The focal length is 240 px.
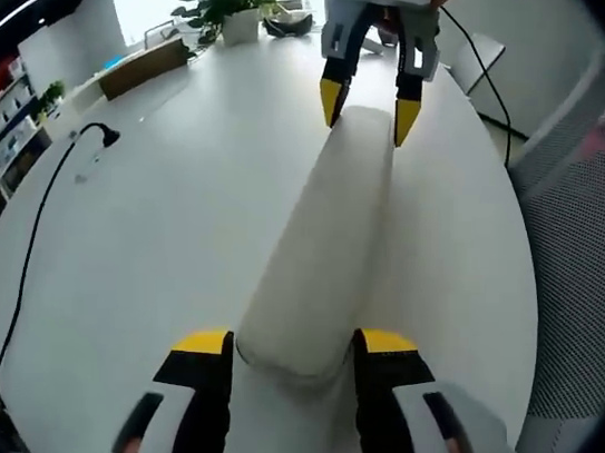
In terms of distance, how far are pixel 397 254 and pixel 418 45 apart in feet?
0.554

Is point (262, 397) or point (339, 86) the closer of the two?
point (262, 397)

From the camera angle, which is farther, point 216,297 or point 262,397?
point 216,297

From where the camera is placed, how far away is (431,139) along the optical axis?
0.234m

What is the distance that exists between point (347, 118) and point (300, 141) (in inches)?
2.32

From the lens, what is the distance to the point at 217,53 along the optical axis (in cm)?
55.3

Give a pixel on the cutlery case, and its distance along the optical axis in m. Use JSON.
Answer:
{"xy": [322, 255], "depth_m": 0.114}

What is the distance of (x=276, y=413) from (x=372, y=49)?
681 mm

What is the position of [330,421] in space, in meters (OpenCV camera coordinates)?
(0.016, 0.111, 0.099)

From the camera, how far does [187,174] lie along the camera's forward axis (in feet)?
0.718

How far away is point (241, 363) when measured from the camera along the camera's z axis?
0.121 m

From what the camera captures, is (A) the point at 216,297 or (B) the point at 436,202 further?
(B) the point at 436,202

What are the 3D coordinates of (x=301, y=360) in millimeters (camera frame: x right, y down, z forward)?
(-1, 57, 90)

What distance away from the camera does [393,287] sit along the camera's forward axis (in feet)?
0.472

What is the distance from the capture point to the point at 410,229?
6.60 inches

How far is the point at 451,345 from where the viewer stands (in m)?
0.116

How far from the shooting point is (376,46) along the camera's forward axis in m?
0.442

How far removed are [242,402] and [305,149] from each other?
219mm
